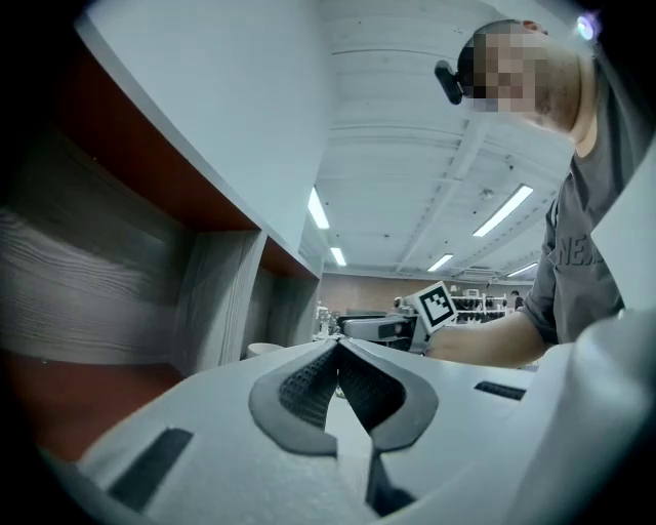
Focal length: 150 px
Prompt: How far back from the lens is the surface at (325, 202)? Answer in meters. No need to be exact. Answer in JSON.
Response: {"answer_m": 2.57}

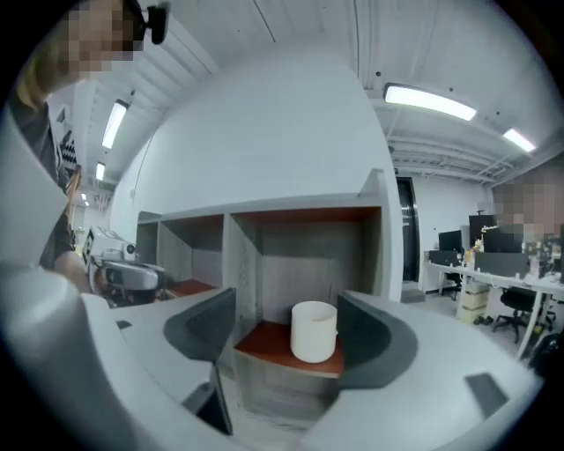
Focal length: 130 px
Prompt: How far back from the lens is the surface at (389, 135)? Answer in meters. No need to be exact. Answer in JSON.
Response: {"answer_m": 1.37}

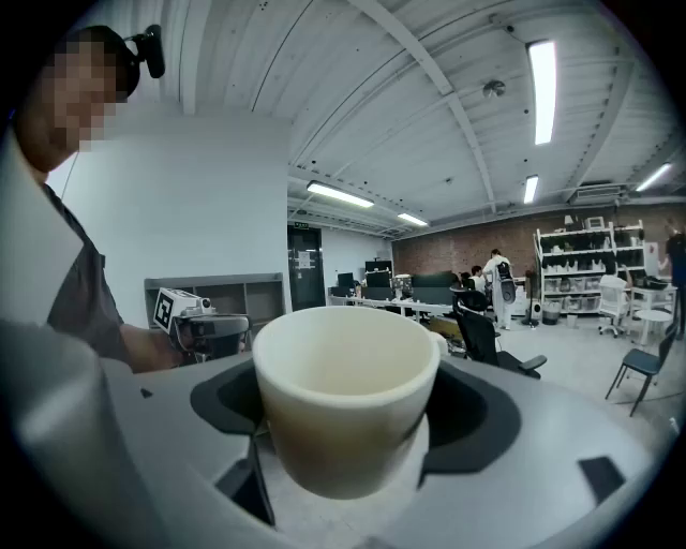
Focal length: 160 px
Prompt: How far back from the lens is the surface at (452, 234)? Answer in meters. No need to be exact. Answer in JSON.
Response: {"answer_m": 4.34}

